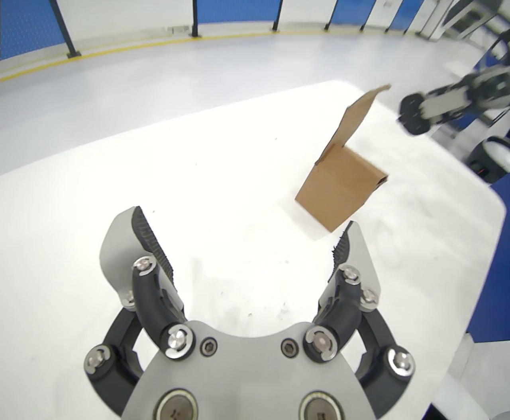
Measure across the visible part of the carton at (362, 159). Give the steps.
Actual size ~ 7.9 cm
Endpoints: (329, 140), (387, 174)
Apparent size = sqrt((387 - 329)**2 + (174 - 140)**2) = 67 px
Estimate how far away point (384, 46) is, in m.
3.412
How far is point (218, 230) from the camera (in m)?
0.271
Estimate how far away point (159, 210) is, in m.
0.274
